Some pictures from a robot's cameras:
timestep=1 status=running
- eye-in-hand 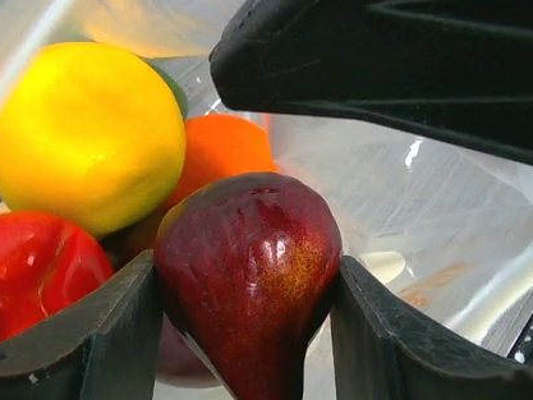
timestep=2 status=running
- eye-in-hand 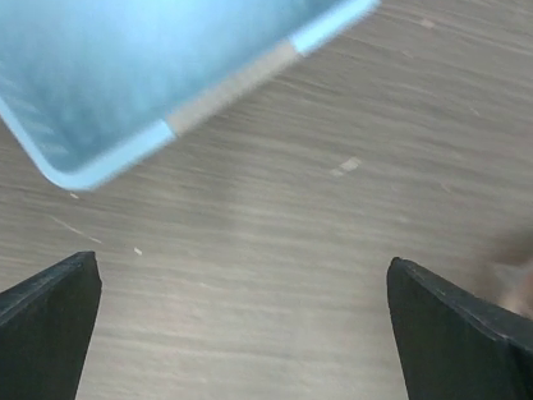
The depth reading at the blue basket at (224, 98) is 26 cm.
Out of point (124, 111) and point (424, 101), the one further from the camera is point (424, 101).
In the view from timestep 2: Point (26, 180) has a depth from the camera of 32 cm.
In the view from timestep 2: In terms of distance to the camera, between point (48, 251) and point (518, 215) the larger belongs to point (518, 215).
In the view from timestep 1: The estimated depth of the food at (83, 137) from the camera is 17 cm.
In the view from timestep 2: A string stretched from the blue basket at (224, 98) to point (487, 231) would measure 25 cm.
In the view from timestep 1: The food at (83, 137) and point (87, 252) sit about 4 cm from each other.
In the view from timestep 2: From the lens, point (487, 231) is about 40 cm away.
